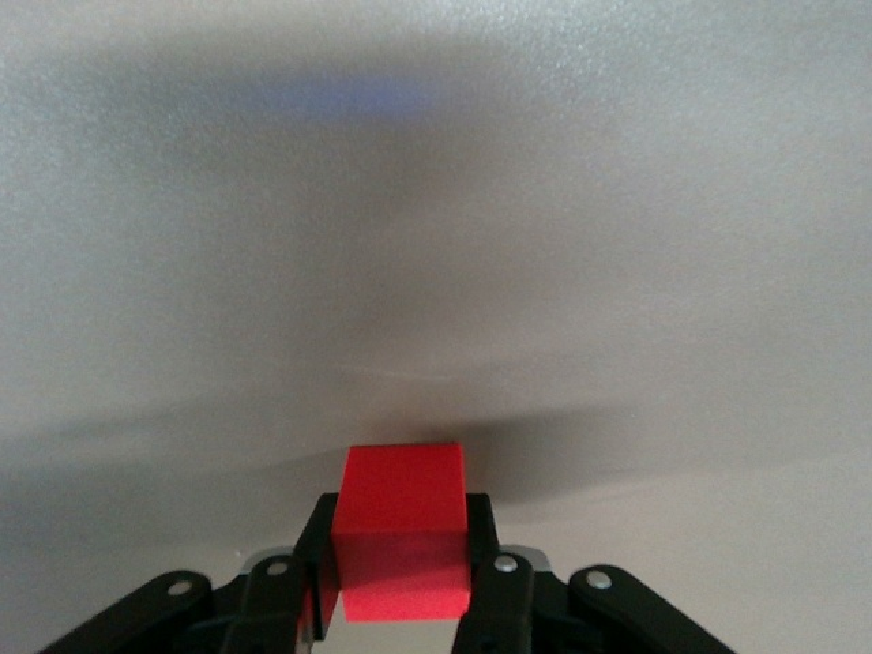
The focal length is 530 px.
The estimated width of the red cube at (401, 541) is 1.3 inches.
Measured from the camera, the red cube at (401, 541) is 5.1 inches away.
